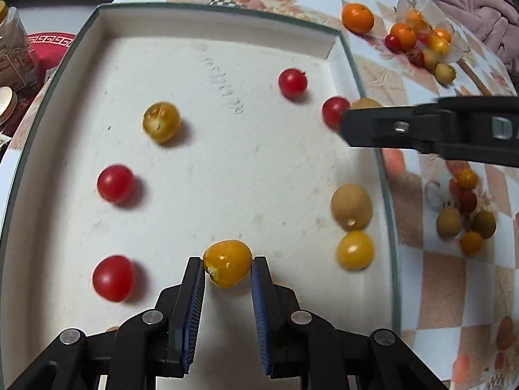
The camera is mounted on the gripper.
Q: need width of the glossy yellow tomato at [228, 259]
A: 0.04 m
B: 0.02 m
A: B
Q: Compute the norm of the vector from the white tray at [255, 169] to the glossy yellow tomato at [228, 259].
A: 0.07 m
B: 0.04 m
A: A
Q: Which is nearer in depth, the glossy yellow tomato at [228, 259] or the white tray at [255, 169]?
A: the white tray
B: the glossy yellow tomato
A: B
